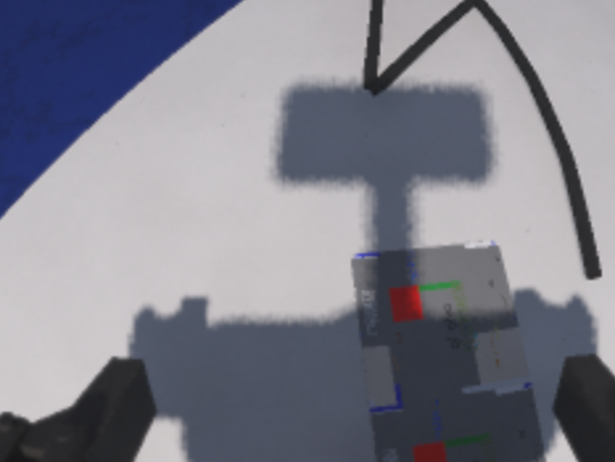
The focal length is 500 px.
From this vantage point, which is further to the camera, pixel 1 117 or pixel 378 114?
pixel 1 117

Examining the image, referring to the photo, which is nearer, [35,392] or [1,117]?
[35,392]

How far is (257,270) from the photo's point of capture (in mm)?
169

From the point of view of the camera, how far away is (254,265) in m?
0.170

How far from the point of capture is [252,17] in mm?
228

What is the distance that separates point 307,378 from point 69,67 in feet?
3.828

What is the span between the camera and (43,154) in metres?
0.954

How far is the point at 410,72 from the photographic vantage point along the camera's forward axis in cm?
20.9

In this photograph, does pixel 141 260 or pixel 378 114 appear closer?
pixel 141 260

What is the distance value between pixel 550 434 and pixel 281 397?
88 mm

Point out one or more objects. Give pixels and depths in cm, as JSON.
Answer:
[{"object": "card", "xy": [444, 376], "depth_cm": 15.0}]

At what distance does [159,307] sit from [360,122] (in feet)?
0.344

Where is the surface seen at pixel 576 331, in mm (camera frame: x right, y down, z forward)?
(93, 36, 155)

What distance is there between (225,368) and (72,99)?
106.0cm

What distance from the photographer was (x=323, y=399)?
0.149 meters

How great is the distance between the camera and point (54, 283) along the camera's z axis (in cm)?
16.8

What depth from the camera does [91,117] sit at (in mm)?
993

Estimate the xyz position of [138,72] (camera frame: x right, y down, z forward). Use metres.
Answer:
(-0.387, -0.351, 1.047)
